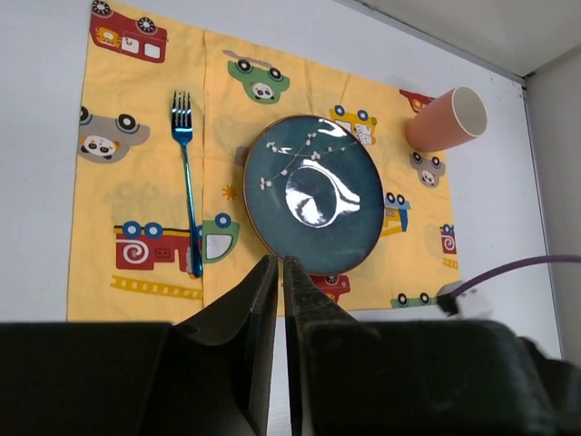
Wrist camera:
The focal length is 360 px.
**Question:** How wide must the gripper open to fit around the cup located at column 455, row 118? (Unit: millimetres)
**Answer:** A grasp on the cup located at column 455, row 118 requires a jaw opening of about 76 mm.

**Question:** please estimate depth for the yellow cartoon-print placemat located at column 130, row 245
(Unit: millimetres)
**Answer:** Seen from the camera, the yellow cartoon-print placemat located at column 130, row 245 lies at a depth of 368 mm.

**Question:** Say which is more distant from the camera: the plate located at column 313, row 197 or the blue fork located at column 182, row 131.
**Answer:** Of the plate located at column 313, row 197 and the blue fork located at column 182, row 131, the one farther from the camera is the plate.

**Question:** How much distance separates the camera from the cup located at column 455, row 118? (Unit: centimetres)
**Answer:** The cup located at column 455, row 118 has a depth from the camera of 50.7 cm.

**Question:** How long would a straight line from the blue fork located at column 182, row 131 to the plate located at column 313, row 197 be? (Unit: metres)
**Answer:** Going straight from the blue fork located at column 182, row 131 to the plate located at column 313, row 197 covers 0.184 m.

